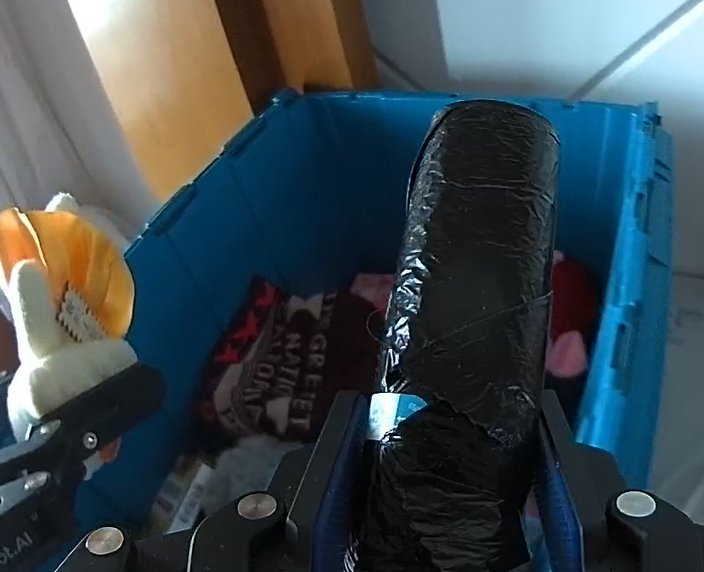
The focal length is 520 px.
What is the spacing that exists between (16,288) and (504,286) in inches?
5.92

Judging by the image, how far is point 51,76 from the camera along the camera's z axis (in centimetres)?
108.7

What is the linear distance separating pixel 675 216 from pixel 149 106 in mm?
734

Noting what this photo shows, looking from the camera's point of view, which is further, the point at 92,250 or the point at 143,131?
the point at 143,131

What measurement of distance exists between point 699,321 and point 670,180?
31.7 centimetres

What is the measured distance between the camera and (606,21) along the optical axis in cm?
45.1

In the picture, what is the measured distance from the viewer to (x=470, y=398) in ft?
0.316

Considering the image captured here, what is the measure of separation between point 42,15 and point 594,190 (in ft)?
3.984

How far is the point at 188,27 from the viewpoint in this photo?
54.1 centimetres

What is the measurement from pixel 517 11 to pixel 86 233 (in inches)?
19.93

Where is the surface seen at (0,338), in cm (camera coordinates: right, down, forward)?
(-93.1, 14.0, 114.0)

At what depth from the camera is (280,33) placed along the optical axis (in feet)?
1.786

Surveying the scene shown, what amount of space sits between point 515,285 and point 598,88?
52.0 centimetres

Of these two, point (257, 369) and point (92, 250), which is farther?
point (257, 369)

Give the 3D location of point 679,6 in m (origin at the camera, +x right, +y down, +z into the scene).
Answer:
(0.319, -0.287, 0.395)

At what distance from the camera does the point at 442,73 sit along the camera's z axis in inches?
23.75

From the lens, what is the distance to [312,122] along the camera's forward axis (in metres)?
0.584

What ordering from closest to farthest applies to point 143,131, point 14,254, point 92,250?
point 14,254 < point 92,250 < point 143,131

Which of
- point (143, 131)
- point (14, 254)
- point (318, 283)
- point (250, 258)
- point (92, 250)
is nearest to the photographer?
point (14, 254)

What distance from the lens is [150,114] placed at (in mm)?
691

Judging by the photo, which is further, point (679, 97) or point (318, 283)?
point (318, 283)

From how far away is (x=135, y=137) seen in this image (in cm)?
75.2

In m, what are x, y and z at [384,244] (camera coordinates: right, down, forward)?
(0.041, -0.053, 0.669)
